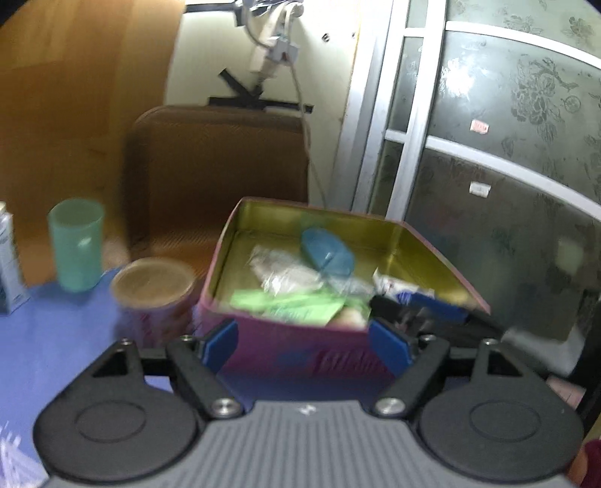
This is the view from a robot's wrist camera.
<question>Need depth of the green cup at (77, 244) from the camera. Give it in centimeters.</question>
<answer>23.4 centimeters</answer>
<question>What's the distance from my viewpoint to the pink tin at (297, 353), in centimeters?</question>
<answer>20.9 centimeters</answer>
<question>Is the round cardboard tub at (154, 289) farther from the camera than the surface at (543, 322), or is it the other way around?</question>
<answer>the surface at (543, 322)</answer>
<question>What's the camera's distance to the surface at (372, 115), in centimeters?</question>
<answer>57.5 centimeters</answer>
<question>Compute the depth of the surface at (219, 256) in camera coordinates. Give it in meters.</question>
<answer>0.284 meters</answer>
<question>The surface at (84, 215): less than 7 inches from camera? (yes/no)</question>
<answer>no</answer>
